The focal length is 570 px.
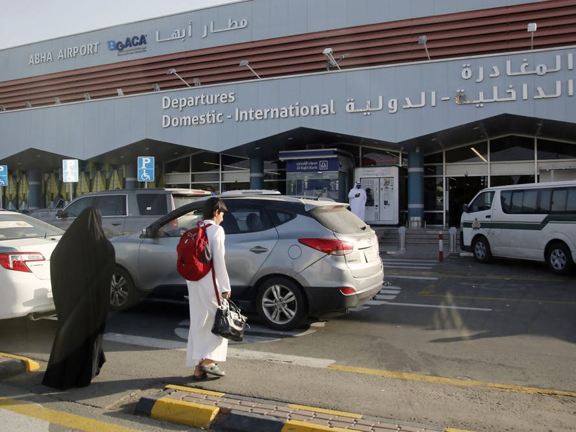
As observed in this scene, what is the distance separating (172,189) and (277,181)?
15443 millimetres

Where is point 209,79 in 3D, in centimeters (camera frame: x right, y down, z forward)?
(-396, -691, 2855)

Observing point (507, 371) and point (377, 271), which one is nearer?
point (507, 371)

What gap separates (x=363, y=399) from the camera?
16.2 feet

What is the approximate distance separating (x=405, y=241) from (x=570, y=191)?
852 cm

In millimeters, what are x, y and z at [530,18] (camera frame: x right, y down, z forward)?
(9668, -7875, 23031)

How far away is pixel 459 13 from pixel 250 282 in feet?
66.4

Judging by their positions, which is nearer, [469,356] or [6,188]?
[469,356]

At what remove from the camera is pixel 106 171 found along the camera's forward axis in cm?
3051

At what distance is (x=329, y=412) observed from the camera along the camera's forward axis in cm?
447

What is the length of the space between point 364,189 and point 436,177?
125 inches

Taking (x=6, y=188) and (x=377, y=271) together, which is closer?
(x=377, y=271)

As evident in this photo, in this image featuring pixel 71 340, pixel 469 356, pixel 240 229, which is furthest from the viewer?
pixel 240 229

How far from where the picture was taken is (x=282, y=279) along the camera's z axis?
24.5 feet

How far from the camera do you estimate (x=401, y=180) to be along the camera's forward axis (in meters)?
24.9

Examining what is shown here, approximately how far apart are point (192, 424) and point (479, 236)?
12888 mm

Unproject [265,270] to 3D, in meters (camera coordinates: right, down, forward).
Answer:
(-0.30, 0.72, 7.49)

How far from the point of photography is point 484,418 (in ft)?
14.9

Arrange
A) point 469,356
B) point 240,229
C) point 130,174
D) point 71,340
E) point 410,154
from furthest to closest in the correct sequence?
point 130,174 → point 410,154 → point 240,229 → point 469,356 → point 71,340

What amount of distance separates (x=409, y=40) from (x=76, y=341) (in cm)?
2271

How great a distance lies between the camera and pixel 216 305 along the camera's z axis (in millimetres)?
5165

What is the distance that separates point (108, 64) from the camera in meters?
31.4

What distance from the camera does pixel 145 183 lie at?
27856mm
